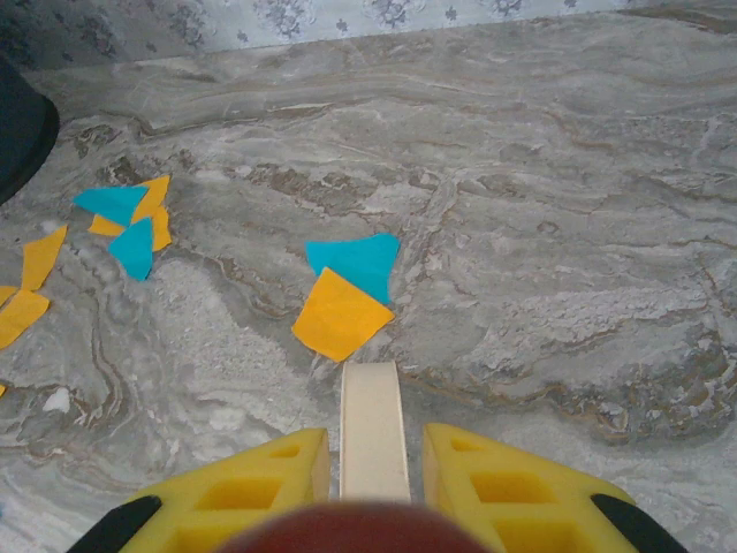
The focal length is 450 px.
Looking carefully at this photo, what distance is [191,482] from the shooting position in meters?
0.07

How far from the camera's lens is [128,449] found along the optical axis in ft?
0.96

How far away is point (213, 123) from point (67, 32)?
9.57 inches

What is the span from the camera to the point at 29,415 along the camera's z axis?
1.048 feet

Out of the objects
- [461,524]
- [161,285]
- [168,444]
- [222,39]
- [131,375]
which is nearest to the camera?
[461,524]

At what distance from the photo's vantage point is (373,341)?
305 mm

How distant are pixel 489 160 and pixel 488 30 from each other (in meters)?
0.18

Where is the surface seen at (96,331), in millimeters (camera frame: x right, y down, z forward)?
(-213, 42, 347)

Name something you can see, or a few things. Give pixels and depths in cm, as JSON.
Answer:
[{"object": "brush", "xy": [371, 421], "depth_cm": 9.4}, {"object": "orange scrap", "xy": [340, 315], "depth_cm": 31.9}]

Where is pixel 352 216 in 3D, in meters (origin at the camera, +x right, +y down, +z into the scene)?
(-0.014, -0.049, 0.364)

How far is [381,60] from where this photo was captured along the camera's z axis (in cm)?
46.3

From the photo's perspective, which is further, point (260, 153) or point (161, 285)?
point (260, 153)

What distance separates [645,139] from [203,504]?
40.5 cm

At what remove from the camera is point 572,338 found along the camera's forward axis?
28.3cm

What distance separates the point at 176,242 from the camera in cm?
38.0

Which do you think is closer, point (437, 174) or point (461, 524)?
point (461, 524)

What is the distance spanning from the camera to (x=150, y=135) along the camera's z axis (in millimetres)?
462

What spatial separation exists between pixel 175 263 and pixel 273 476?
0.34 metres
